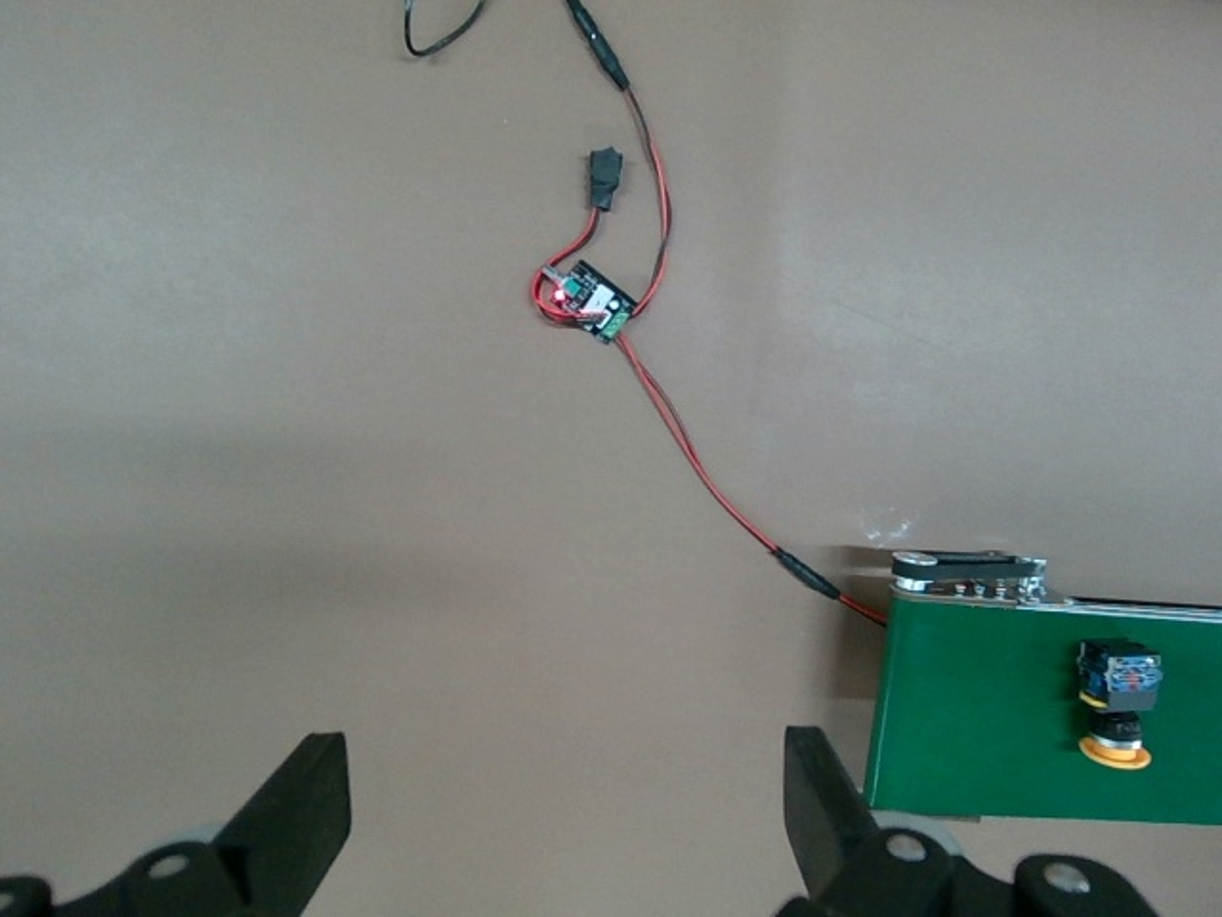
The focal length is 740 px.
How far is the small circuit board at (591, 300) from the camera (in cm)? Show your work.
Physical span ~ 5.0 cm
Edges: (563, 277), (622, 325)
Apparent span = sqrt((622 - 563)**2 + (325 - 277)**2) = 76 px
Depth = focal length * physical span / apparent span = 740 * 5.0 / 76 = 48.7 cm
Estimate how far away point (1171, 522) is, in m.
0.562
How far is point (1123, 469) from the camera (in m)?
0.552
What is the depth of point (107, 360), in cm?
48.5
